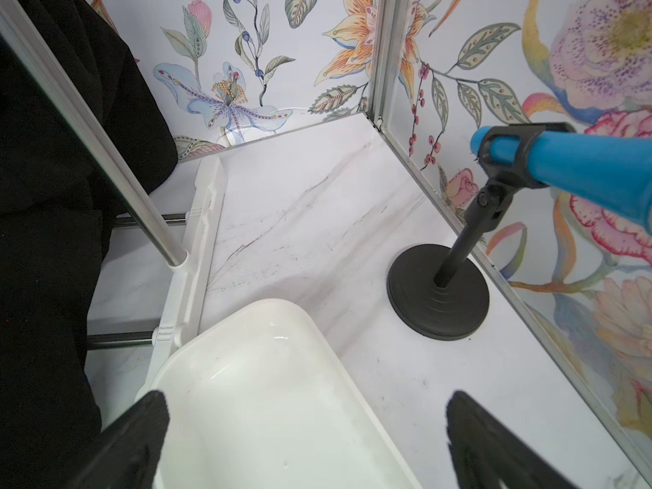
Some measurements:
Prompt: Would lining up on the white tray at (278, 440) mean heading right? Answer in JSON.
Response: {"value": false}

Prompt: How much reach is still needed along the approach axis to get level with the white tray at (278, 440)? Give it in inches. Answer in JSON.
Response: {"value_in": 4.2}

